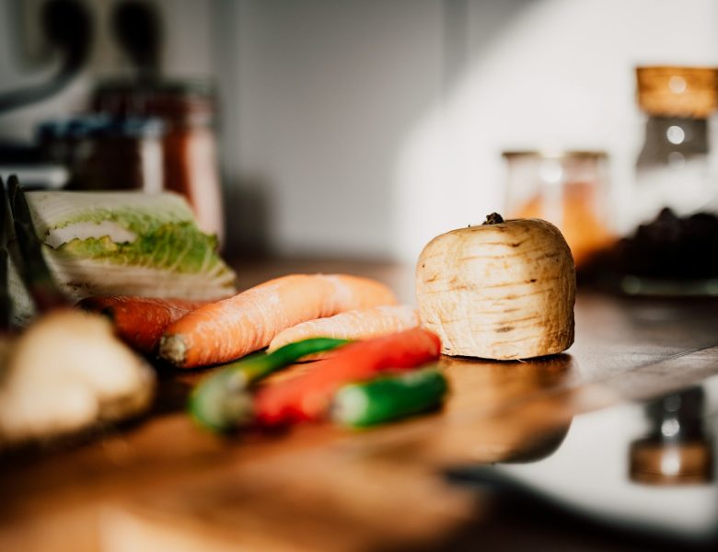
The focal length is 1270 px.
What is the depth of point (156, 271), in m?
0.711
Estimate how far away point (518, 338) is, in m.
0.609
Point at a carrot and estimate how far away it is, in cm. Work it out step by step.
Location: (264, 315)
Edge pixels: (159, 350), (384, 285)
Apparent span = √((384 - 159)² + (350 - 285)²) = 234 px
True span ≈ 11.8 cm
Distance from the camera = focal length × true span / apparent span = 1270 × 11.8 / 234 = 64.0 cm
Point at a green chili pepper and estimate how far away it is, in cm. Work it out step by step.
Location: (236, 380)
Edge pixels: (193, 417), (344, 339)
Apparent span = √((344 - 193)² + (417 - 339)²) = 170 px
True span ≈ 6.5 cm
Distance from the camera = focal length × true span / apparent span = 1270 × 6.5 / 170 = 48.6 cm
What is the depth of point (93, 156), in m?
0.909
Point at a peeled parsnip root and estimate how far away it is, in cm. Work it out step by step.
Location: (499, 289)
Edge pixels: (416, 285), (574, 293)
Apparent span = √((574 - 416)² + (293 - 285)²) = 158 px
True span ≈ 7.6 cm
Distance from the camera = focal length × true span / apparent span = 1270 × 7.6 / 158 = 61.1 cm
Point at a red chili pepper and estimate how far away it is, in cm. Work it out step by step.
Location: (341, 373)
Edge pixels: (254, 414), (434, 335)
Apparent span = √((434 - 254)² + (414 - 335)²) = 197 px
True span ≈ 8.0 cm
Distance from the camera = focal length × true span / apparent span = 1270 × 8.0 / 197 = 51.6 cm
